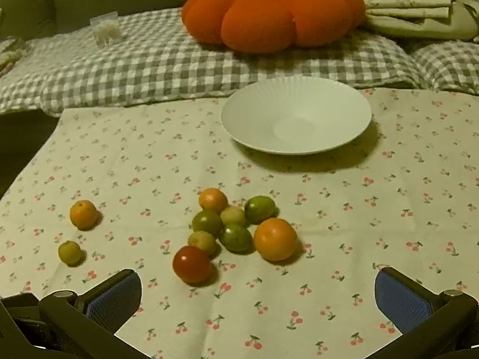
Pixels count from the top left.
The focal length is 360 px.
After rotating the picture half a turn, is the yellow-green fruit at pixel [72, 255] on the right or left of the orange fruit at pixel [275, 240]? right
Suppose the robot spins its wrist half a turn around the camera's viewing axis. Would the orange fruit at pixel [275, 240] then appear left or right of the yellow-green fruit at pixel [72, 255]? left
